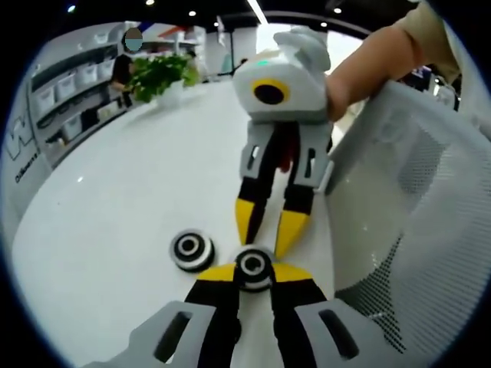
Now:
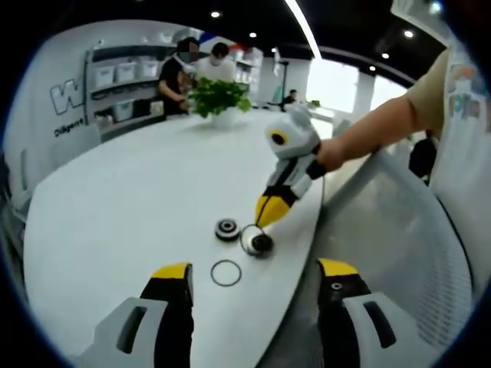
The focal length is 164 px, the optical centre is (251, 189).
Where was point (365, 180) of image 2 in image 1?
[376, 123]
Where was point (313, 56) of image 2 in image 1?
[259, 22]
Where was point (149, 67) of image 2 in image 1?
[89, 72]
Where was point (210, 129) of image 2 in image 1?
[158, 112]
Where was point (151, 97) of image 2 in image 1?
[97, 104]
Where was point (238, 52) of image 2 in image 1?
[179, 33]
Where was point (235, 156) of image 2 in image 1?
[187, 131]
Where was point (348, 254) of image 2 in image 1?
[387, 235]
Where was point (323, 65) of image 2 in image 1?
[270, 29]
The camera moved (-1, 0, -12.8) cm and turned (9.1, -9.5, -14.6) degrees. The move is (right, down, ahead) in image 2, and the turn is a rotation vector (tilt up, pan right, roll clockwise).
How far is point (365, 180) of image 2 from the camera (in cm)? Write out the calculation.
In image 1: (376, 123)
Lens distortion: too large to triangulate
Depth ≈ 27.4 cm
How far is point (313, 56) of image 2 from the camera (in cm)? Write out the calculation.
In image 1: (259, 22)
Lens distortion: too large to triangulate
Depth ≈ 355.9 cm
